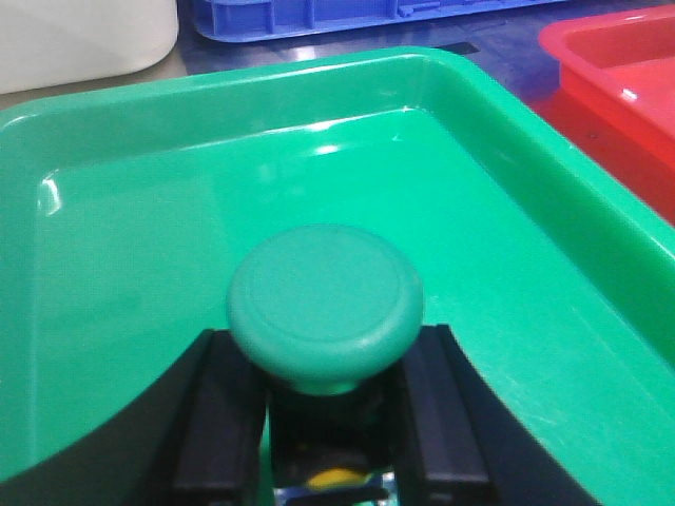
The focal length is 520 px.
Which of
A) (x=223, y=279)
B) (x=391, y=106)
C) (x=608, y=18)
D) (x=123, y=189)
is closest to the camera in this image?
(x=223, y=279)

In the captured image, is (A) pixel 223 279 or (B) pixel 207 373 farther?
(A) pixel 223 279

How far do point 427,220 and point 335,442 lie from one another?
154 millimetres

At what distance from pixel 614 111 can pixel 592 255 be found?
119mm

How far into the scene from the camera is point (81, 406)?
0.175m

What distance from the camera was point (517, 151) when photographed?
0.827 ft

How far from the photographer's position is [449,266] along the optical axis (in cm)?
22.3

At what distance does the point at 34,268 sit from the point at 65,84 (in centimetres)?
15.2

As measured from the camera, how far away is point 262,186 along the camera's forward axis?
260 mm

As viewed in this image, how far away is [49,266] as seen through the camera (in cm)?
21.9

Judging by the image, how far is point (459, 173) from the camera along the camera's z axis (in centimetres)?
26.9

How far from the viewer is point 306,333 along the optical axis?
0.086m

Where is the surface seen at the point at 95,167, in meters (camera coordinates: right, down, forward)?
(-0.117, -0.031, 0.266)

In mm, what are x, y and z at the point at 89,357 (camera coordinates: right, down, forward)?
(-85, 46, 188)

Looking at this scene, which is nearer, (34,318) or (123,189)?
(34,318)

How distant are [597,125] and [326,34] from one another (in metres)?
0.197

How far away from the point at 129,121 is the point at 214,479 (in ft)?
0.742

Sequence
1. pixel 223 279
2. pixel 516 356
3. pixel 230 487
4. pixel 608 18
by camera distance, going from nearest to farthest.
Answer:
pixel 230 487
pixel 516 356
pixel 223 279
pixel 608 18

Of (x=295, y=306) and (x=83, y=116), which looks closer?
(x=295, y=306)

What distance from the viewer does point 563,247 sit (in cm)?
22.8

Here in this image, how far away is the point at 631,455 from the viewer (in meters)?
0.166

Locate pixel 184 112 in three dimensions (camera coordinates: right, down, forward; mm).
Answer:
(-74, -61, 273)

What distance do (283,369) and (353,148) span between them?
0.211 m
